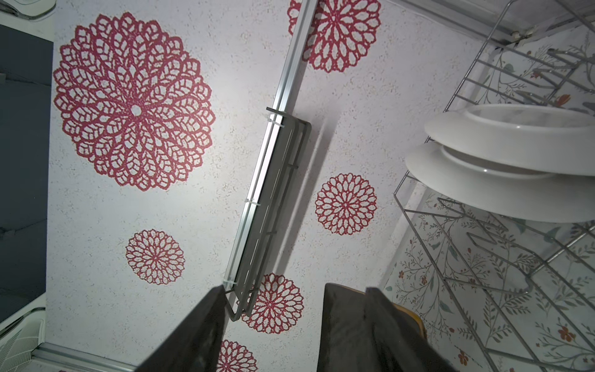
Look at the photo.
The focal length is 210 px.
Compare the depth of point (344,89) and point (415,325); which is closer to the camera?
Answer: point (415,325)
Say how far point (402,128) is from point (161,356).
Answer: 58.8 cm
i need the depth for point (161,356)
Answer: 5.8 cm
Give me the range from the camera to point (132,27).
Answer: 46.6 cm
